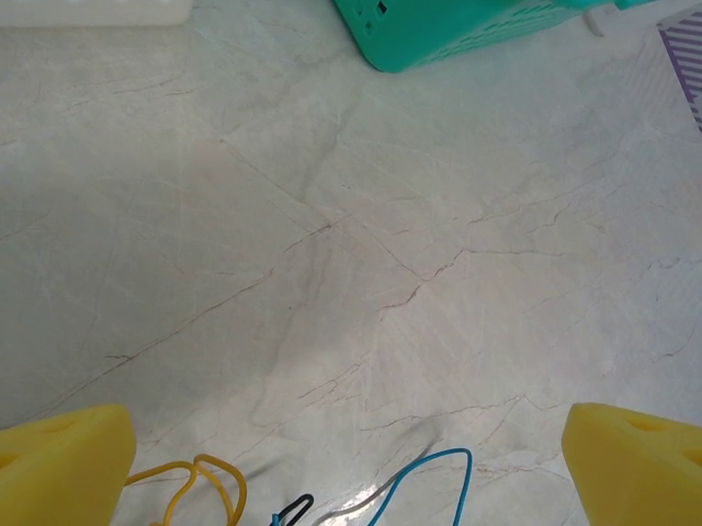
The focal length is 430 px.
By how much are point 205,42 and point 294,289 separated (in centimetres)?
11.3

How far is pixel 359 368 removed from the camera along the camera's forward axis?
0.19 meters

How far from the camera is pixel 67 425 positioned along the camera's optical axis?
7.9 centimetres

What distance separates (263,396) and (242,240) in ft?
0.20

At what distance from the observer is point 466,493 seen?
200 mm

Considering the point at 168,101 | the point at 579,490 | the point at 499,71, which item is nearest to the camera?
the point at 579,490

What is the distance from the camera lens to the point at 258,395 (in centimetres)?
16.3

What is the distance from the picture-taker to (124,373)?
0.14m

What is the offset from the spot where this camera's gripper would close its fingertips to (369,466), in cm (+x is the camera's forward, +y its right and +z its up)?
(8.6, 0.9, -4.9)

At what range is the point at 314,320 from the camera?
18.1cm

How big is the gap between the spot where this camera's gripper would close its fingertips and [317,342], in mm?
87

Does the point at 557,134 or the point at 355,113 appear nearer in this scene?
the point at 355,113

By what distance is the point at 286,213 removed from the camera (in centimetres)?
18.6

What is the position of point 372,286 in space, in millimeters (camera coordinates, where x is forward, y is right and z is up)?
(199, 13, -10)

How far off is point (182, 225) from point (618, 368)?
0.28 m

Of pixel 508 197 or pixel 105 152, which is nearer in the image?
pixel 105 152

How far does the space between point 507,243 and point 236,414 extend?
180mm

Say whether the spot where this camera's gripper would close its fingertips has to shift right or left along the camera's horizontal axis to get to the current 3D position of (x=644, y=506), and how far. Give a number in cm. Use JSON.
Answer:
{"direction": "right", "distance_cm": 4.9}

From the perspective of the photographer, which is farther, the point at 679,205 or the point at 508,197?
the point at 679,205

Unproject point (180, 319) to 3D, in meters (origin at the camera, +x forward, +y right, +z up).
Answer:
(0.155, -0.059, -0.020)

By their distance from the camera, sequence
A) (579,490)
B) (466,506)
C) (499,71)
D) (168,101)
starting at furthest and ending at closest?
(499,71) → (466,506) → (168,101) → (579,490)

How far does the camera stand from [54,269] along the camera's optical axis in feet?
0.46

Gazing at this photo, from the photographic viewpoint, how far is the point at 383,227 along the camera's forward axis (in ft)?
0.69

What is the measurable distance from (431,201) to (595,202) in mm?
160

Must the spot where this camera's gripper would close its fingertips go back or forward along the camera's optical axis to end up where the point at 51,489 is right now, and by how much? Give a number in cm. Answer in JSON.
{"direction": "back", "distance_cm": 2.4}

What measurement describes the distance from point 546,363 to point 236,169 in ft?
0.66

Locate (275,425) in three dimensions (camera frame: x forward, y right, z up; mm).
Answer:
(163, -26, -61)
